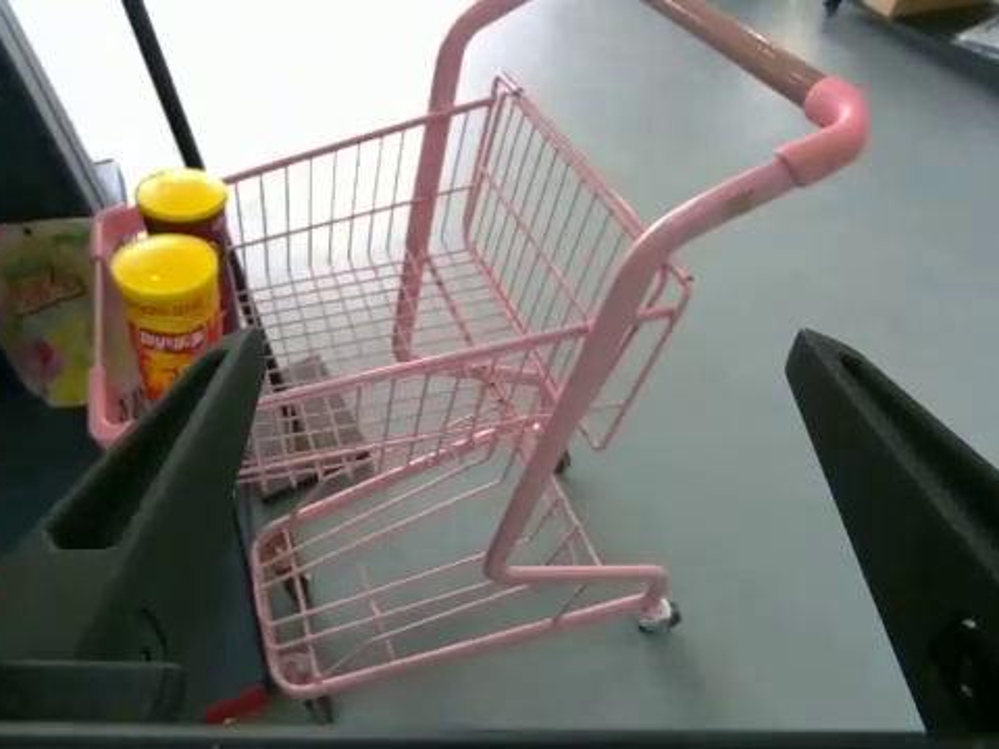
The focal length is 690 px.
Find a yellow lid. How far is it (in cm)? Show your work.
Pixel: (165, 267)
Opposite edges: (115, 278), (214, 256)
Apparent span = sqrt((214 - 115)^2 + (278 - 256)^2) = 101 px
True span ≈ 6.5 cm
Depth = focal length * true span / apparent span = 690 * 6.5 / 101 = 44.4 cm
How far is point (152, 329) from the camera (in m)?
0.477
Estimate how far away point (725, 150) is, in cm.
207.8
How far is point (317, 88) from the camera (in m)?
2.359
